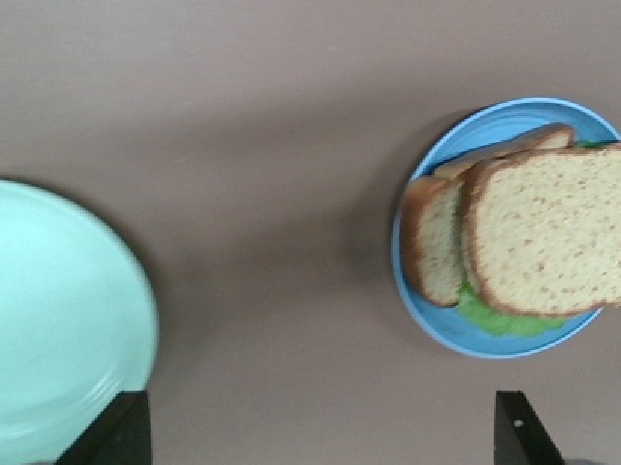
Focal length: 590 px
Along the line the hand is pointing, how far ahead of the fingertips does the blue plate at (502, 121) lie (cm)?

Looks like 26.0 centimeters.

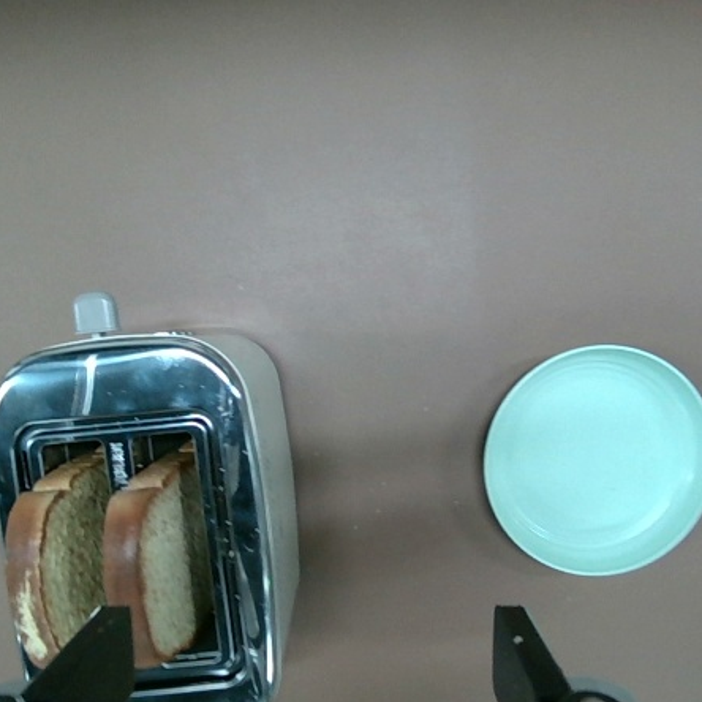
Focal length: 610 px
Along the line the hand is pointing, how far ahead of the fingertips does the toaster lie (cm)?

Looks like 18.5 centimeters.

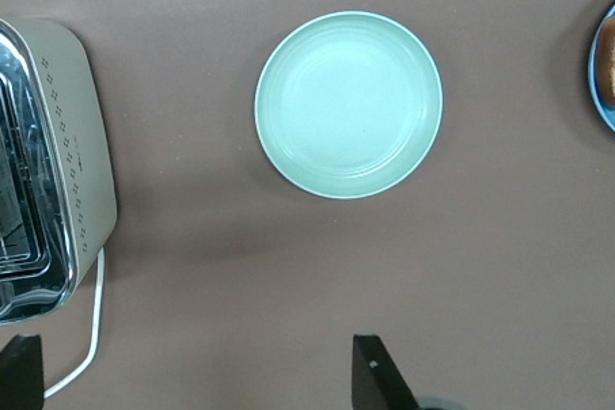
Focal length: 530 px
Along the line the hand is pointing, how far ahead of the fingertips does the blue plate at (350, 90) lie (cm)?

Looks like 41.4 centimeters.

